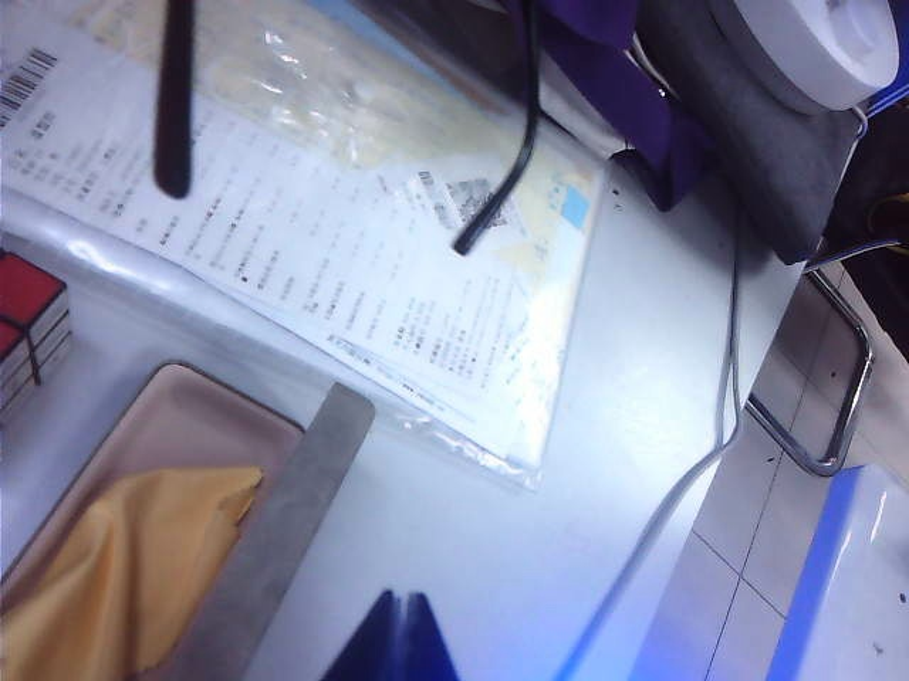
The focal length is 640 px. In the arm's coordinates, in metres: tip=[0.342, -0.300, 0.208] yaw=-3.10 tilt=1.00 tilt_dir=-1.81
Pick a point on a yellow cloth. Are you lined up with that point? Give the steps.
Yellow cloth: at (115, 569)
Where the gripper would land if it went straight down: (280, 618)
Gap right in the picture ≈ -0.047 m
Gap up in the picture ≈ 0.015 m
Picture right, in the arm's axes = (cos(yaw), sin(yaw)) = (cos(-3.10), sin(-3.10)) = (-0.999, -0.042)
Picture up, in the arm's axes = (-sin(yaw), cos(yaw)) = (0.042, -0.999)
Move = gap right × picture right + gap up × picture up = -0.047 × (-0.999, -0.042) + 0.015 × (0.042, -0.999) = (0.048, -0.013) m
New position = tip + move = (0.342, -0.300) + (0.048, -0.013) = (0.390, -0.313) m
Distance to move = √(0.048² + (-0.013)²) = 0.050 m
Lined up (within 0.02 m)? 0.050 ≥ 0.02, so no
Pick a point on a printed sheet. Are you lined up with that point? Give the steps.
Printed sheet: at (357, 271)
Where the gripper would land if it went straight down: (280, 618)
Gap right in the picture ≈ 0.022 m
Gap up in the picture ≈ 0.151 m
Picture right, in the arm's axes = (cos(yaw), sin(yaw)) = (cos(-3.10), sin(-3.10)) = (-0.999, -0.042)
Picture up, in the arm's axes = (-sin(yaw), cos(yaw)) = (0.042, -0.999)
Move = gap right × picture right + gap up × picture up = 0.022 × (-0.999, -0.042) + 0.151 × (0.042, -0.999) = (-0.016, -0.152) m
New position = tip + move = (0.342, -0.300) + (-0.016, -0.152) = (0.326, -0.452) m
Distance to move = √((-0.016)² + (-0.152)²) = 0.153 m
Lined up (within 0.02 m)? 0.153 ≥ 0.02, so no
